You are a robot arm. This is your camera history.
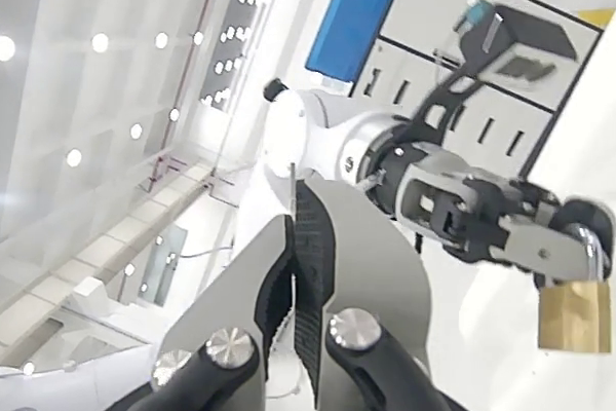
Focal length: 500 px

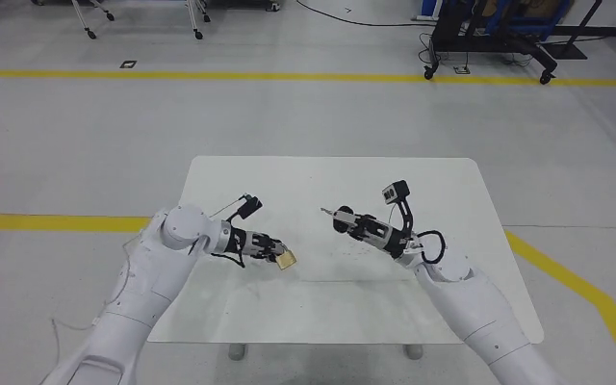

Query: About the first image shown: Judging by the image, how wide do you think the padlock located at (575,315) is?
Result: ~34 mm
